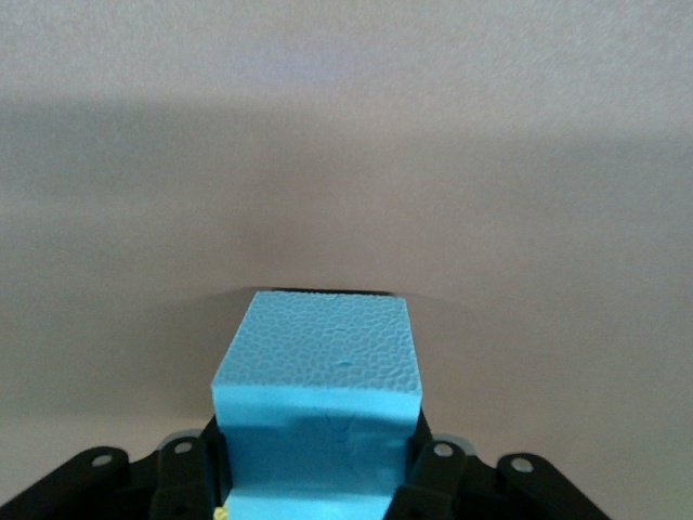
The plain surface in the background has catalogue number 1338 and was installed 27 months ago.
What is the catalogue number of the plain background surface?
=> Its catalogue number is 1338.
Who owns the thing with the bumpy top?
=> Can't tell from the photo.
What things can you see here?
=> Light blue foam cube, black gripper fingers, plain greyish-beige surface
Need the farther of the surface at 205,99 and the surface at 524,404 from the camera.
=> The surface at 524,404 is farther.
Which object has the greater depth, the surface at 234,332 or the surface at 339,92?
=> My answer is the surface at 234,332.
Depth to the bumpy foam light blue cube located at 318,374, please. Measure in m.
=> The depth is 0.119 meters.
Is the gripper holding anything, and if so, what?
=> Yes, it appears to be holding a light blue foam cube between its black fingers.
